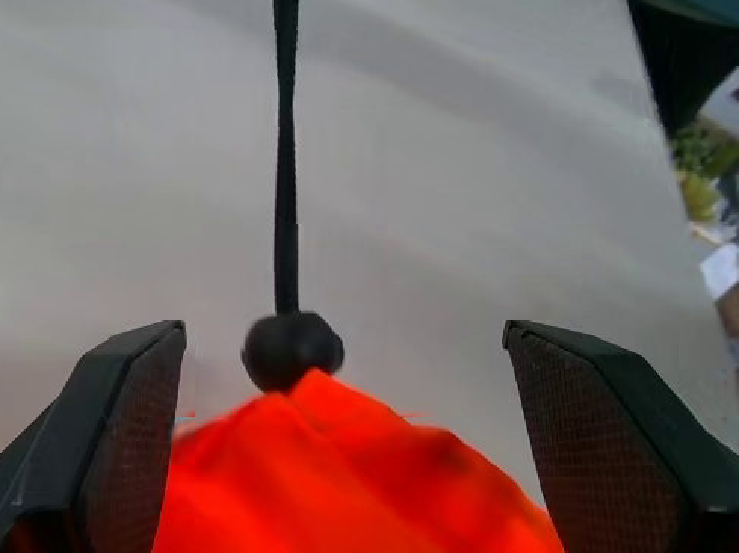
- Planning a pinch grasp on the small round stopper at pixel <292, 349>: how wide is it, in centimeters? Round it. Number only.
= 2
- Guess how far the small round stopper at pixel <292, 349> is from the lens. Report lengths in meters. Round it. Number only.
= 0.11
